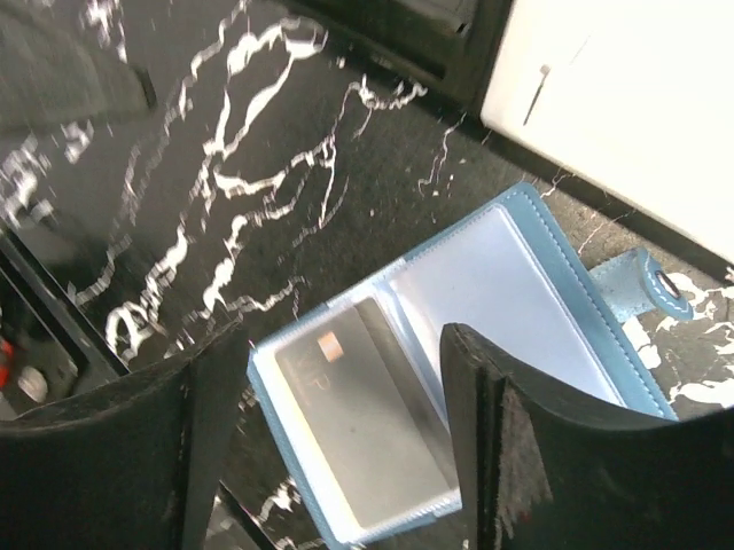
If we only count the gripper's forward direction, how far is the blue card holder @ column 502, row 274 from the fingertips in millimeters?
30 mm
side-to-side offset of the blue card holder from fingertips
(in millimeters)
61 mm to the right
